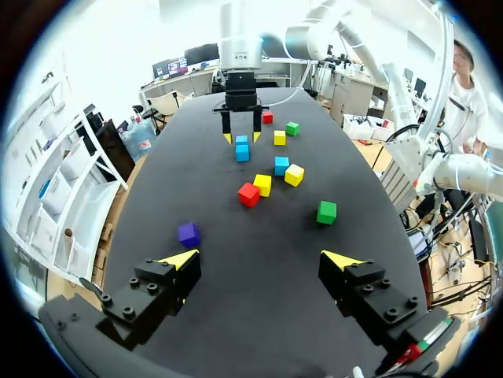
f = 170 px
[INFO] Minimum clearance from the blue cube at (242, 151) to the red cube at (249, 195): 4 inches
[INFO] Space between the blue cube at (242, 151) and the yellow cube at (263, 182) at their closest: 3 inches
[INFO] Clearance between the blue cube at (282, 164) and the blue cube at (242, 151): 3 inches
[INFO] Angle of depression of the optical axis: 50°
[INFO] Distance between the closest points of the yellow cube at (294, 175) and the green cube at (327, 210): 3 inches
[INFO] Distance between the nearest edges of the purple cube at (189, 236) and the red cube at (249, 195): 4 inches
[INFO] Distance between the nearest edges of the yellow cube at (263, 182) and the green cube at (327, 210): 4 inches
